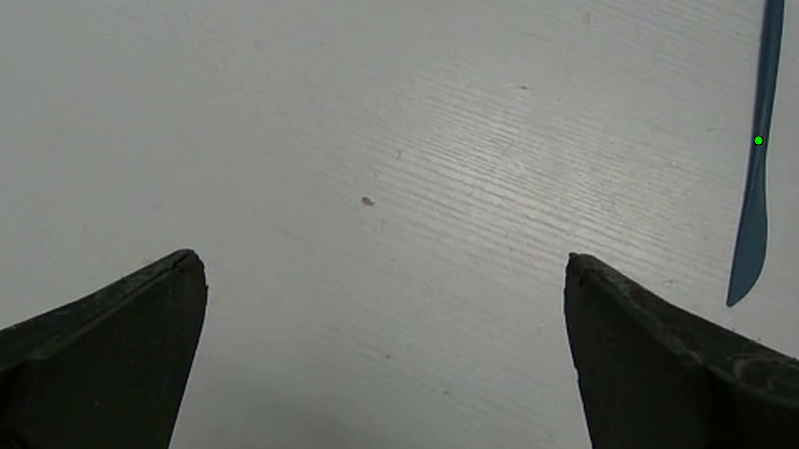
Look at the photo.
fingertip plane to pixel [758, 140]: 15 centimeters.
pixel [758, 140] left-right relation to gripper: Right.
